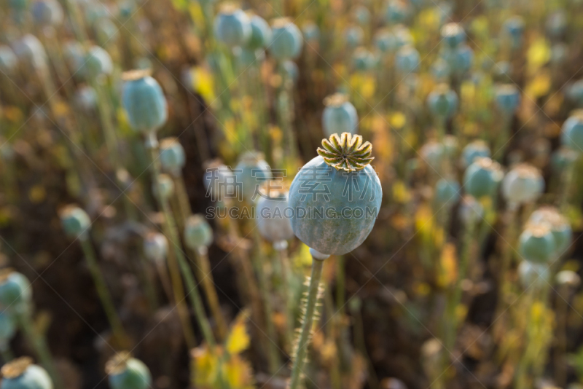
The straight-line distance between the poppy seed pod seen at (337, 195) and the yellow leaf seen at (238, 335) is 0.253 m.
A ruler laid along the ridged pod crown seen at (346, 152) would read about 0.024 m.
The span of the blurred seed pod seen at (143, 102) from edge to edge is 0.030 m.
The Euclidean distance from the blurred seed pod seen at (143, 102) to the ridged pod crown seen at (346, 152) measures 0.212 m.
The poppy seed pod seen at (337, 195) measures 0.041 m across.
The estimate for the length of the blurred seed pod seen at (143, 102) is 0.044 m.
